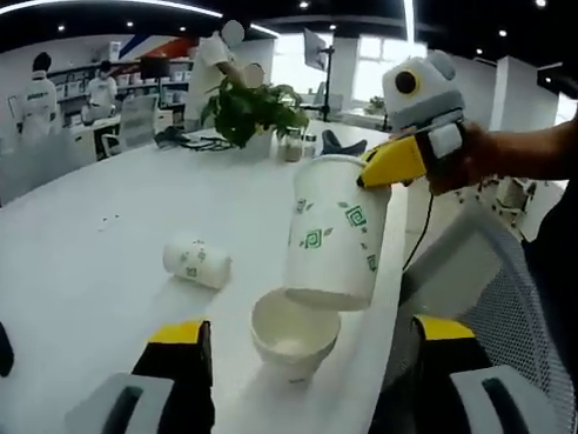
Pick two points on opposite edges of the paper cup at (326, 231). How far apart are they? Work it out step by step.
Real span ≈ 5.6 cm
Edges: (290, 227), (382, 238)
Span in pixels = √((382 - 290)² + (238 - 227)²) = 93 px
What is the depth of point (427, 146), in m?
0.158
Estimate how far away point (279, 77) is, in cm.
538.6
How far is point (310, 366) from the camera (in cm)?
17.3
